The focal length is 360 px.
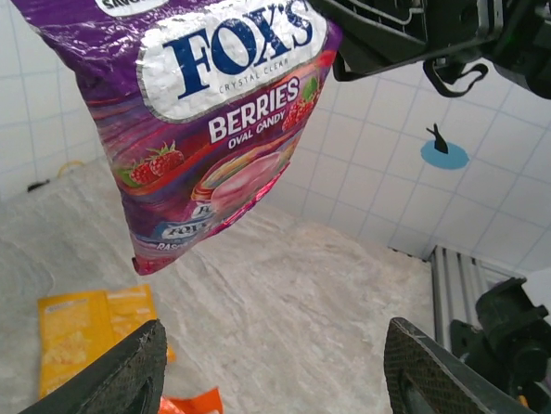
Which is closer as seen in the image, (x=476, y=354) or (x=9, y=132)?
(x=476, y=354)

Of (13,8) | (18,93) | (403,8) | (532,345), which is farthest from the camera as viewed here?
(18,93)

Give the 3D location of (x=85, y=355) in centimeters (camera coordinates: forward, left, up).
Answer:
(37.4, 20.0, -15.7)

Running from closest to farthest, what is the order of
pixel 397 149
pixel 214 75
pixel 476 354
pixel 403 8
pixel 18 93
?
pixel 214 75 < pixel 403 8 < pixel 476 354 < pixel 18 93 < pixel 397 149

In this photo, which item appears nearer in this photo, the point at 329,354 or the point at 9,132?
the point at 329,354

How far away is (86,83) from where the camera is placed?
0.111 m

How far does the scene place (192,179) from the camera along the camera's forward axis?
0.157 m

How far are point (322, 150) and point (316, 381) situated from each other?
448mm

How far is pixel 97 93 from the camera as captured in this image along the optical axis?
112 millimetres

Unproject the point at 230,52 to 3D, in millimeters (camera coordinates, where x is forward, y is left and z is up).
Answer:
(135, 17, 57)

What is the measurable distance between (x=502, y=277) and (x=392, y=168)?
0.982ft

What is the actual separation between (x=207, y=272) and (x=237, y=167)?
0.408 meters

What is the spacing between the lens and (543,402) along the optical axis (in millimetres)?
455

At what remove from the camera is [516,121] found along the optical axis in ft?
2.006

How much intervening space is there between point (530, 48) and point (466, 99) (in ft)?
1.416

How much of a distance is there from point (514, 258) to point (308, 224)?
0.410 metres

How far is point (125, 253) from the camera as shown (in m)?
0.549

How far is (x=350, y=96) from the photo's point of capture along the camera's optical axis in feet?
2.219

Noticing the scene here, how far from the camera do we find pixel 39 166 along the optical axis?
66.3cm

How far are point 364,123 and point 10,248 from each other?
0.615 meters

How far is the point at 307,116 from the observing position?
194 mm

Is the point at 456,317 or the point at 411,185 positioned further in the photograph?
the point at 411,185

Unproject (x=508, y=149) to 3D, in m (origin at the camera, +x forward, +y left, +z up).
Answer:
(0.634, -0.406, 0.099)
